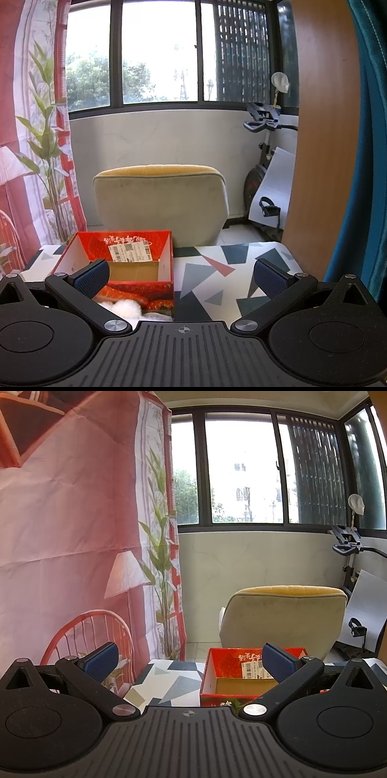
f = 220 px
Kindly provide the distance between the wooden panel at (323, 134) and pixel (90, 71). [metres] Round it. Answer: roughly 1.9 meters
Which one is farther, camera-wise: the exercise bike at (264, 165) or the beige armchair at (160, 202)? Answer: the exercise bike
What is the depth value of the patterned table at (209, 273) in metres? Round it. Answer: roughly 0.7 meters
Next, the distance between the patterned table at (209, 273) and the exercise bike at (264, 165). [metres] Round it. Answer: roughly 1.2 meters
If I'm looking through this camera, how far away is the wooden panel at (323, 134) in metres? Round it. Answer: roughly 0.6 meters
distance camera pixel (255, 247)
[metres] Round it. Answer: roughly 0.8 meters
